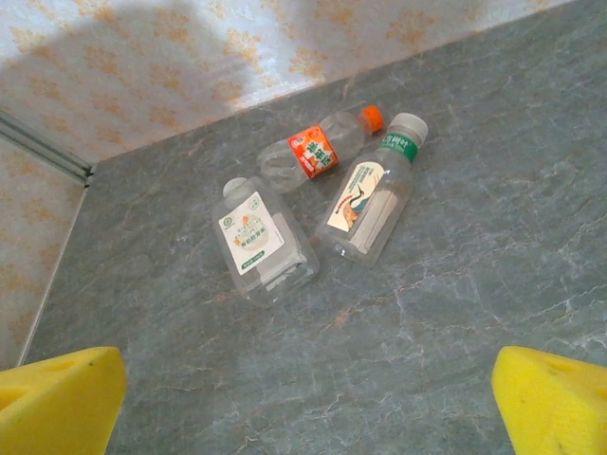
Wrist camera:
Query: Turn this picture upside down. Is the orange cap at (372, 118) then on the right or left of the white-capped bottle at (270, 258)?
Result: left
Query: To widen the gap between the white-capped bottle at (270, 258) and the orange cap at (372, 118), which way in the picture should the white-capped bottle at (270, 258) be slid, right or left?
Result: left
